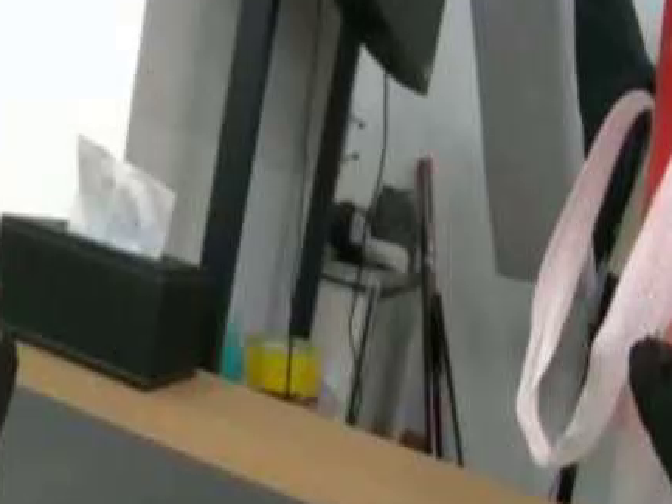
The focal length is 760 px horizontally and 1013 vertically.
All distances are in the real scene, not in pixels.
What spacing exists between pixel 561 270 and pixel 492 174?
178.4cm

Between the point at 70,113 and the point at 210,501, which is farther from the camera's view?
the point at 70,113

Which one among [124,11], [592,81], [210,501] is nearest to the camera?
[210,501]

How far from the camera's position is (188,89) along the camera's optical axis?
1043mm

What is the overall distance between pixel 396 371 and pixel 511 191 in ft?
4.15

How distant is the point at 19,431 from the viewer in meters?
0.55

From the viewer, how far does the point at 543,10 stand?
5.674ft

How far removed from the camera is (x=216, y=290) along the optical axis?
1032 millimetres

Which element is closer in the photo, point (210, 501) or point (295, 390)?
point (210, 501)

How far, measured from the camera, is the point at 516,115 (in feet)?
6.34

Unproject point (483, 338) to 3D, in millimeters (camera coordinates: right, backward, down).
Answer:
(575, -3020, 266)

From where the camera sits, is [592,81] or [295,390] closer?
[295,390]

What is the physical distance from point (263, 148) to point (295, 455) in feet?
1.79

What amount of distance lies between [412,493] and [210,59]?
59.7 centimetres

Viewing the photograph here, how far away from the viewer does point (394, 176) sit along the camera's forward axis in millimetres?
3112

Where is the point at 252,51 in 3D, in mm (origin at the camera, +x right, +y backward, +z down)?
(-114, -1026, -197)

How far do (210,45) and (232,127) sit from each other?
0.11 m

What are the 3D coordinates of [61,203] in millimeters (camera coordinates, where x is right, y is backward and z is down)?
(-348, -936, -45)

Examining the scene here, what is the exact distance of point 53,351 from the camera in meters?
0.75

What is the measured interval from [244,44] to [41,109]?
27.3 centimetres

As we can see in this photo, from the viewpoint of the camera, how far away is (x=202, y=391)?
79.6cm

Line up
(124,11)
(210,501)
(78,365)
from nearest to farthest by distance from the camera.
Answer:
(210,501)
(78,365)
(124,11)

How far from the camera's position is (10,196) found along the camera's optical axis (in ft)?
3.13
